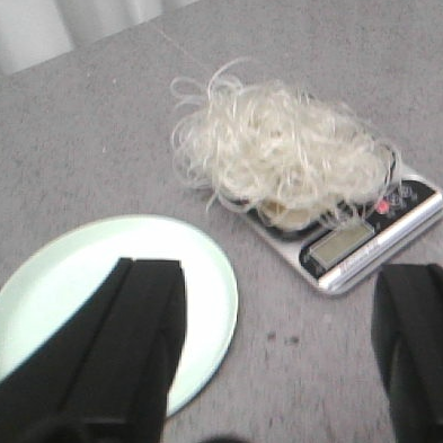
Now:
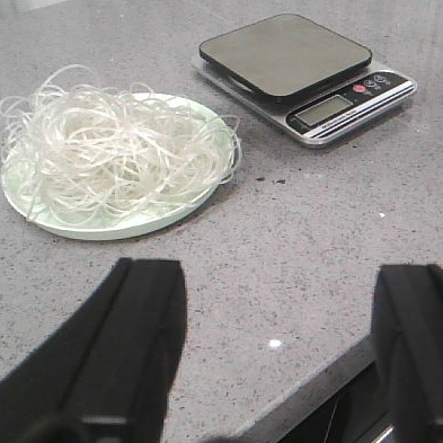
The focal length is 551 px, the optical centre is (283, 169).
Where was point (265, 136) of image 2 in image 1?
[275, 271]
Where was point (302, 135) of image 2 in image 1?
[318, 282]
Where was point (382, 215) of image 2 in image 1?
hidden
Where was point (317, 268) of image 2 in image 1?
out of view
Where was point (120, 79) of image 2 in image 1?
[112, 179]
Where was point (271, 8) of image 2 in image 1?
[279, 65]
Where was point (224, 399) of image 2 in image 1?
out of view
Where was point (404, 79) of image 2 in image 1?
[432, 190]
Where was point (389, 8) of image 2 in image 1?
[412, 64]
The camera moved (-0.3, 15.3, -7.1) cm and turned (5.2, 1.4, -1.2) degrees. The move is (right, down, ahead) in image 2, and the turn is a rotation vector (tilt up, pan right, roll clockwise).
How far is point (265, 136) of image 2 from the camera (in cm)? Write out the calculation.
In image 1: (275, 271)
Lens distortion: small
Corrected for the turn = (275, 271) rotated by (-5.2, -1.4, 1.2) degrees = (258, 324)
Shift in y = 324 - 136 = 188 px
Pixels from centre = 324 - 169 = 155 px
Depth = (focal length × move down - pixels from centre × move ahead) / shift = (551 × 15.3 - 155 × (-7.1)) / 188 = (8430.3 - (-1100.5)) / 188 = 9530.8 / 188 = 50.7 cm
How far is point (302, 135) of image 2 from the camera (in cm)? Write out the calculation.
In image 1: (318, 282)
Lens distortion: small
Corrected for the turn = (318, 282) rotated by (-5.2, -1.4, 1.2) degrees = (302, 336)
Shift in y = 336 - 135 = 201 px
Pixels from centre = 336 - 169 = 167 px
Depth = (focal length × move down - pixels from centre × move ahead) / shift = (551 × 15.3 - 167 × (-7.1)) / 201 = (8430.3 - (-1185.7)) / 201 = 9616 / 201 = 47.8 cm
